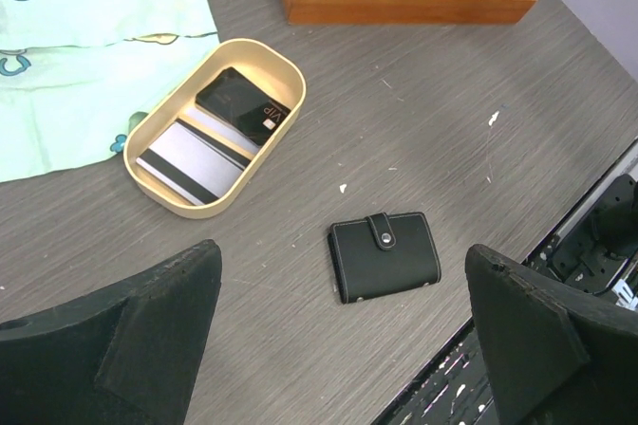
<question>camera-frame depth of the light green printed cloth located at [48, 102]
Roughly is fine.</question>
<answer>38 centimetres</answer>
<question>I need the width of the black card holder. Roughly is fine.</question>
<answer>11 centimetres</answer>
